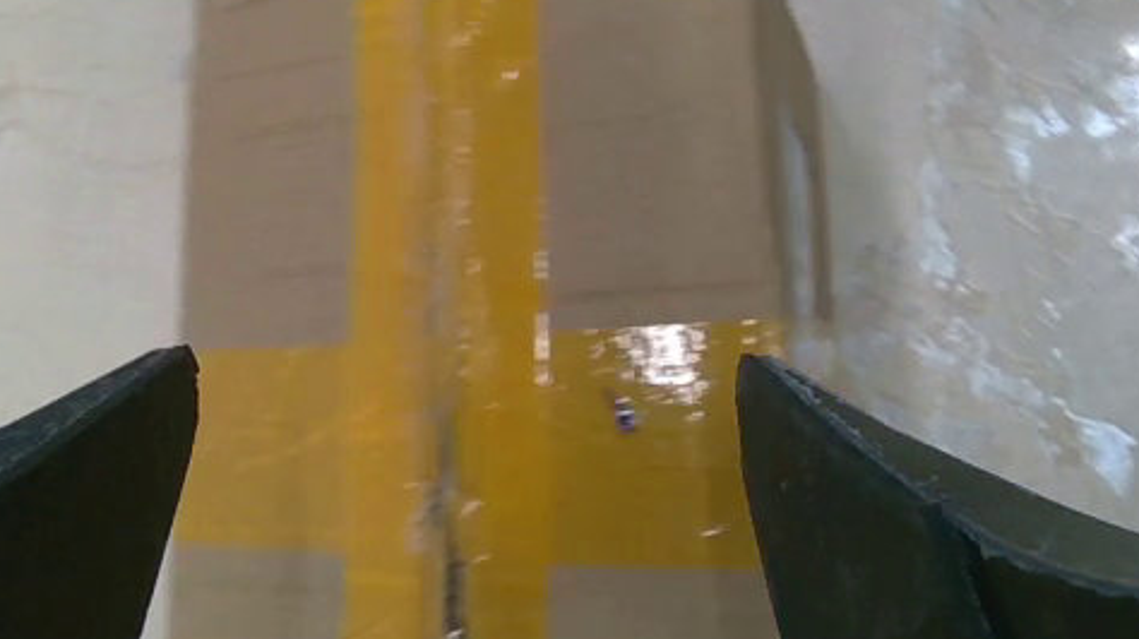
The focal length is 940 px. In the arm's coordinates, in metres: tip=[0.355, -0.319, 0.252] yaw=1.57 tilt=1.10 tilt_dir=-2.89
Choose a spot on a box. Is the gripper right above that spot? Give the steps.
Box: at (508, 202)
Spot straight below the gripper: (588, 384)
Offset right in the image ≈ -0.018 m
Offset up in the image ≈ 0.040 m
Image right, in the arm's axes = (cos(yaw), sin(yaw)) = (cos(1.57), sin(1.57)) = (0.001, 1.000)
Image up, in the arm's axes = (-sin(yaw), cos(yaw)) = (-1.000, 0.001)
Move = offset right × image right + offset up × image up = -0.018 × (0.001, 1.000) + 0.040 × (-1.000, 0.001) = (-0.040, -0.018) m
Target = tip + move = (0.355, -0.319) + (-0.040, -0.018) = (0.315, -0.337) m
Length of the move = √((-0.040)² + (-0.018)²) = 0.044 m
Lined up (within 0.02 m)? 0.044 ≥ 0.02, so no
